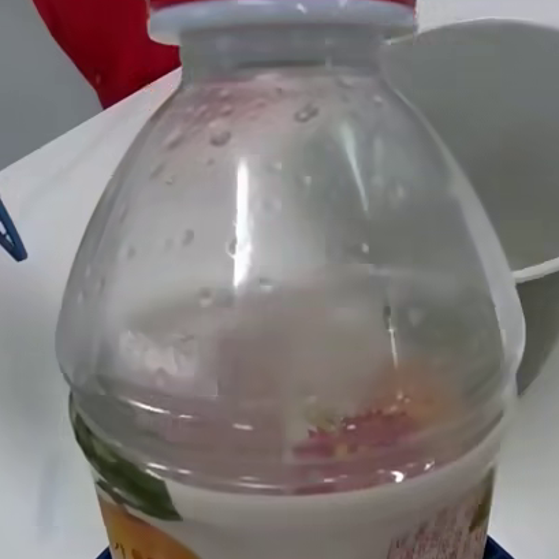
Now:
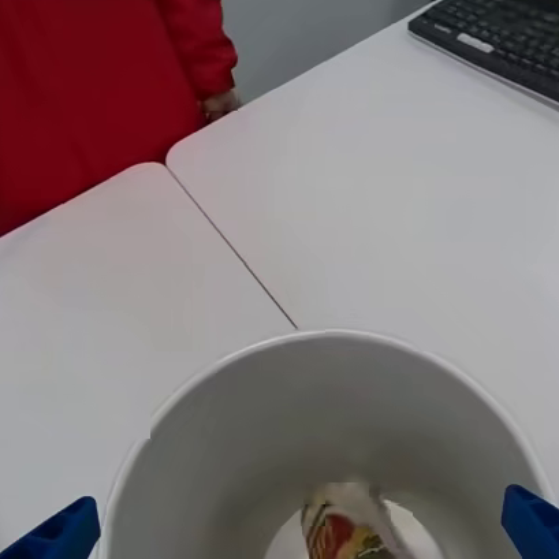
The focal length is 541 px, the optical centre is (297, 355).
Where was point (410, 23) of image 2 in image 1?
out of view
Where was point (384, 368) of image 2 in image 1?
[498, 57]
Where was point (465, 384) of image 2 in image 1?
out of view
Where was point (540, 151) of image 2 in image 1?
out of view
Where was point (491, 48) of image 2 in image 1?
out of view
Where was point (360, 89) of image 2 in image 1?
out of view
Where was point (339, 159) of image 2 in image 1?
[428, 11]
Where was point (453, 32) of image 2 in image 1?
out of view
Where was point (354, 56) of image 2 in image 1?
out of view
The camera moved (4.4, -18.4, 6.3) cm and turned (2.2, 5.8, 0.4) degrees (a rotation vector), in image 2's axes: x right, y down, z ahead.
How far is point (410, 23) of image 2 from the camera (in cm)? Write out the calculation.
Same point in image 1: out of view, so can't triangulate
Estimated depth ≈ 77.7 cm
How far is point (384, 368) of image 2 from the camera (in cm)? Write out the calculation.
Same point in image 1: (498, 57)
Lens distortion: too large to triangulate
Estimated depth ≈ 29.3 cm
